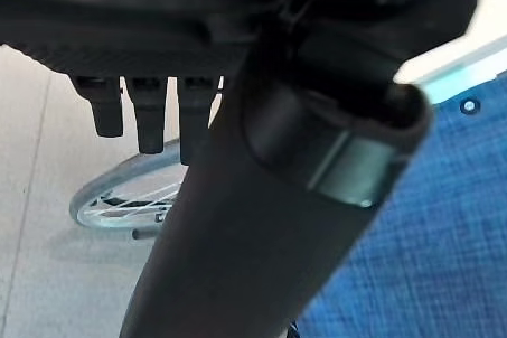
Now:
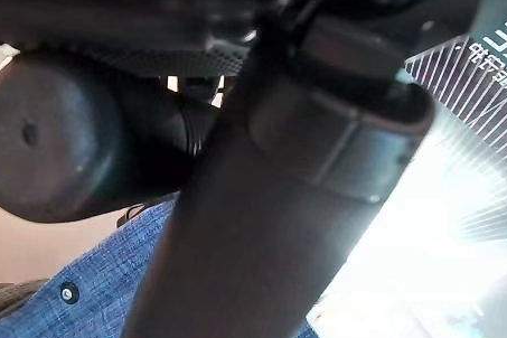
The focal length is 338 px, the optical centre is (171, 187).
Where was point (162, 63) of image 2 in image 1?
on the gripper
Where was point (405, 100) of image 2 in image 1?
on the gripper
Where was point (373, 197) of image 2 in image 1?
on the gripper
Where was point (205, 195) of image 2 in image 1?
on the gripper
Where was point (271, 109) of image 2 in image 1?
on the gripper
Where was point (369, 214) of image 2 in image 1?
on the gripper
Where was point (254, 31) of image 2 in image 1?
on the gripper
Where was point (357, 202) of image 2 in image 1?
on the gripper
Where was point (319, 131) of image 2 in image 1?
on the gripper
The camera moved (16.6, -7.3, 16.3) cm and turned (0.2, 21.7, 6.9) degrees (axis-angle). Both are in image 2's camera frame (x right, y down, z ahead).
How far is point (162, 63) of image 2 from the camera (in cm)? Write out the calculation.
In image 1: it moves with the camera, so can't triangulate
Depth: about 6.8 cm
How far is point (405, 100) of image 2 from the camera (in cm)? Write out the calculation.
In image 1: it moves with the camera, so can't triangulate
Depth: about 4.8 cm
